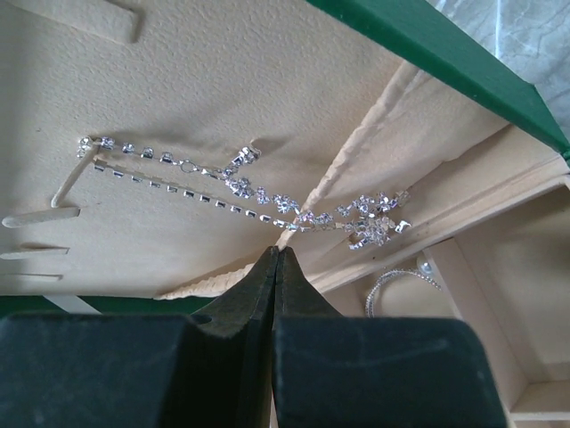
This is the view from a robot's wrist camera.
Tell me the distance from the camera to the point at 461,209. Reply in plain English. 13.2 centimeters from the camera.
For this photo, is the point at 374,85 or the point at 147,192 closer to the camera? Reply in plain English. The point at 374,85 is closer.
Can you tell how far the point at 131,95 is from the camera? Reply in plain English. Depth: 8.1 centimeters.
Compare the depth of the point at 292,177 and the point at 516,223. Which is farther? Reply in plain English. It would be the point at 516,223.
What's the depth to the point at 183,77? Reply in plain English. Looks like 7.9 centimeters.
Checking: how far is the point at 516,223 from the point at 183,77? Reply in plain English. approx 16.7 centimeters
